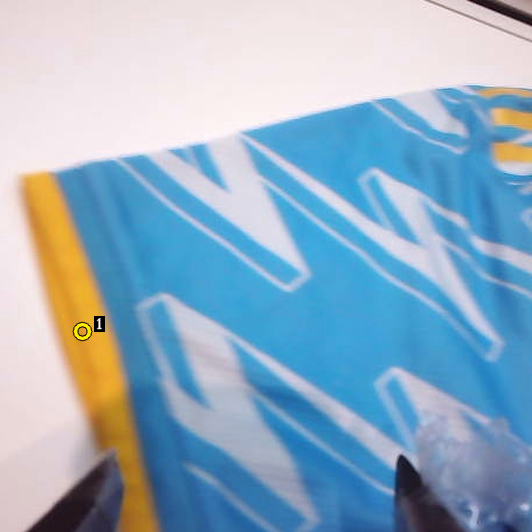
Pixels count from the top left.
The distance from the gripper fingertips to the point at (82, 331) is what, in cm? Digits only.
11.3
